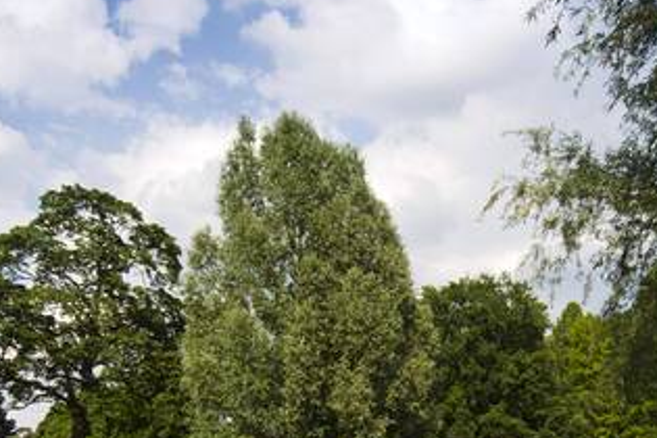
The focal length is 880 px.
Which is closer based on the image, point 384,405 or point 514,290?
point 384,405

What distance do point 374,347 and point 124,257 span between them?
1515cm

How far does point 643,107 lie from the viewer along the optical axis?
8.05 metres

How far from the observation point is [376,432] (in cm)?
2432

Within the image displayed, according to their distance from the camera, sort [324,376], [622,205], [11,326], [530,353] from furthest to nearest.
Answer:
[530,353]
[11,326]
[324,376]
[622,205]

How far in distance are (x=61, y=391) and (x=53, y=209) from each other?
736 cm

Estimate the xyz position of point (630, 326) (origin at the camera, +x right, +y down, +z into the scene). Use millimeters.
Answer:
(3352, 1182, 9420)

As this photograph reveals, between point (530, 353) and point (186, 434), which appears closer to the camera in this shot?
point (186, 434)

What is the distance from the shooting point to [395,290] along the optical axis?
86.5 feet

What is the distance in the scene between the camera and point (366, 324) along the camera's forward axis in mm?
25220

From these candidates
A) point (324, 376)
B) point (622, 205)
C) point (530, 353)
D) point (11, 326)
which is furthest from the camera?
point (530, 353)

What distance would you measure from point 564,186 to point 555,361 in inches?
1398

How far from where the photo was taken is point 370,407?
24589mm

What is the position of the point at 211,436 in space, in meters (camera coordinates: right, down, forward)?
(-3.55, 6.65, 26.65)

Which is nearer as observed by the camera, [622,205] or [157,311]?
[622,205]

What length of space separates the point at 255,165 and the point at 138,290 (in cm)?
1123

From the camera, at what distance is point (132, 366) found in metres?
35.6

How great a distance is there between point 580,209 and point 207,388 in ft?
61.9

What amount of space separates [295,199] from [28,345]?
14380mm

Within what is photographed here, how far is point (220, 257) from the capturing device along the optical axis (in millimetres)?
28287

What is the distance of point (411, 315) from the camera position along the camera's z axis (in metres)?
26.8

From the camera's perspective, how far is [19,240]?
118 ft

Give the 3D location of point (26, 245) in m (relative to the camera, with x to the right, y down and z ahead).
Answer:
(-11.94, 1.11, 36.15)
